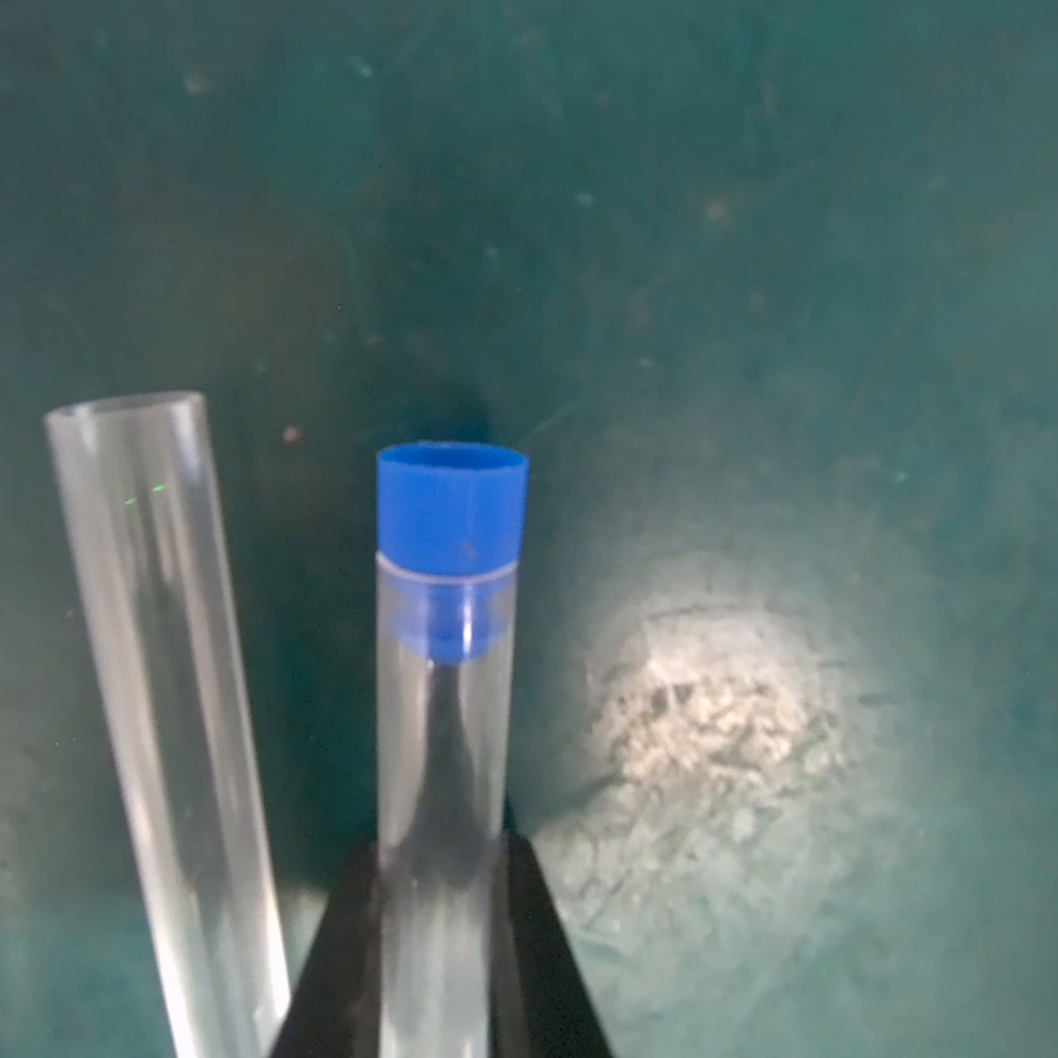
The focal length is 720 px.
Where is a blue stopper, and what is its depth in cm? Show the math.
Location: (452, 488)
Edge pixels: (377, 510), (524, 510)
Size in pixels = 524 − 377 = 147 px
Real size ≈ 1.5 cm
Depth = focal length × real size ÷ size in pixels = 720 × 1.5 ÷ 147 = 7.3 cm
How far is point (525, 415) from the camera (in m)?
0.08
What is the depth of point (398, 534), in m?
0.07
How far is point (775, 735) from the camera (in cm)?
8.8
